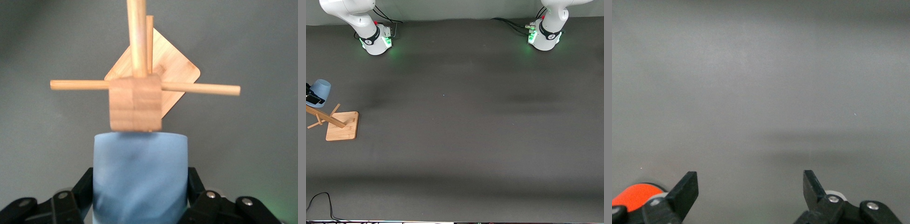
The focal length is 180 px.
Let me know the depth of the cup at (x=140, y=172). Give it in centimetres.

10.8cm

the depth at the spot at (x=23, y=82) in centimetres?

42.7cm

Estimate the distance between the camera and the spot at (x=189, y=201). Give it in centimetres.

13.1cm

How far does the spot at (x=34, y=138) lie from the point of view of this shot in centimetres?

45.8cm

Would you say the spot at (x=143, y=83) is behind the spot at (x=124, y=58), depth-wise, from the camera's view? Return a boolean.

false

